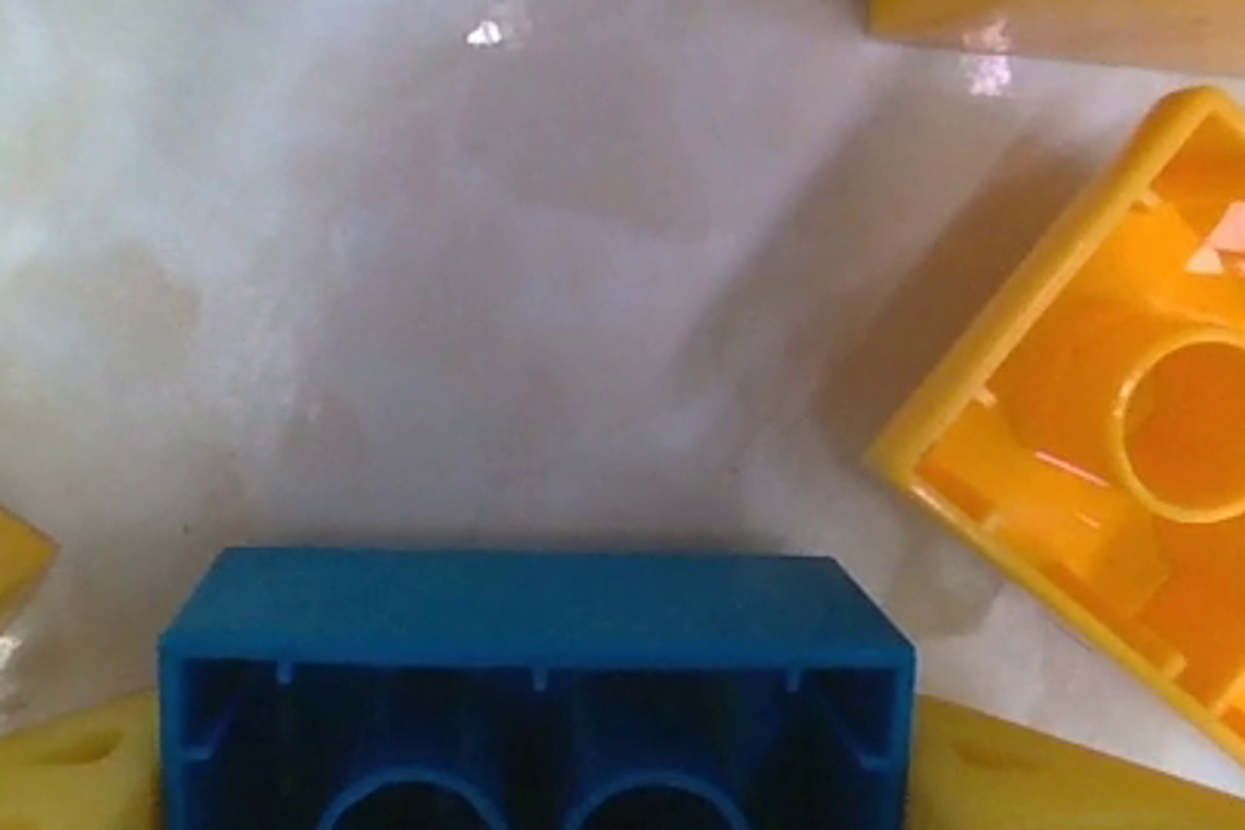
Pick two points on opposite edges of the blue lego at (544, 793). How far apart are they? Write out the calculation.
Real size ~ 4.6 cm
Endpoints: (164, 793), (902, 793)
Apparent size = 902 - 164 = 738 px
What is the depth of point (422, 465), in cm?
9.7
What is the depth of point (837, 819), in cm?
8.1
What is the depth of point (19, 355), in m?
0.095
